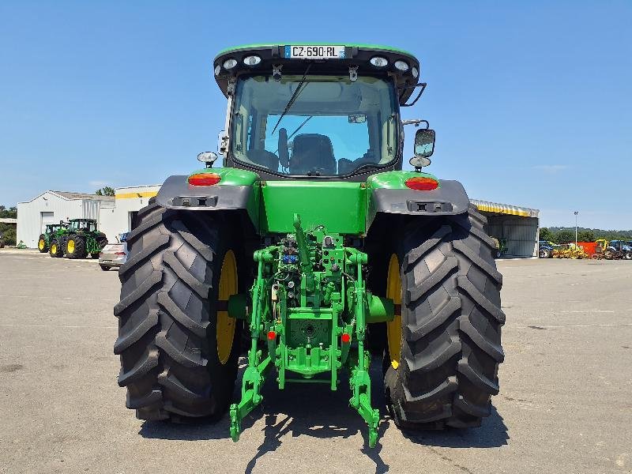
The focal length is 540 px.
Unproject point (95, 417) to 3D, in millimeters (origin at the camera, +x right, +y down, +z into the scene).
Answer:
(-1673, 1373, 4141)

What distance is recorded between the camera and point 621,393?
5.18 metres

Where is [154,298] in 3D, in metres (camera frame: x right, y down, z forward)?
(-1.04, 0.39, 3.50)

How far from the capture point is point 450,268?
3.47 m

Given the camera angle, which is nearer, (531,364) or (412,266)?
(412,266)

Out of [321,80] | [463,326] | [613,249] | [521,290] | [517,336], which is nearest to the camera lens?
[463,326]

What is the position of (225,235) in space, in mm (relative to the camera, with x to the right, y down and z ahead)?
(-663, -9, 3990)

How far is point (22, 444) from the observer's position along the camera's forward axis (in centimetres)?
357

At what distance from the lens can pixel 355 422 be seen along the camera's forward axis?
4.01 metres

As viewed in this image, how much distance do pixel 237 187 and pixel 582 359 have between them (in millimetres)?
5284

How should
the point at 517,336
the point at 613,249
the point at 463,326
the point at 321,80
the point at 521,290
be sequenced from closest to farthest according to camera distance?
the point at 463,326
the point at 321,80
the point at 517,336
the point at 521,290
the point at 613,249

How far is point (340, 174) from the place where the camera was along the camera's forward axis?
4.63 meters

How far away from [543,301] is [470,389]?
1168 cm

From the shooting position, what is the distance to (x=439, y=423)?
3.62 m

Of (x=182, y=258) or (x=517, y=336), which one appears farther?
(x=517, y=336)

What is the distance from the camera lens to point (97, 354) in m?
6.54

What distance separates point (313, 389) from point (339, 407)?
0.51m

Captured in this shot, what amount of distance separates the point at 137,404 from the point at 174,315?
647 mm

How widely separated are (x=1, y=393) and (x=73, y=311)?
5.83 m

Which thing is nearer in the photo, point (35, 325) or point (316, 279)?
point (316, 279)

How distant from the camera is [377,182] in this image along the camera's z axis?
3.82 metres

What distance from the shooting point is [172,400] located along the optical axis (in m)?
3.54

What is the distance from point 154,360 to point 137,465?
614 millimetres
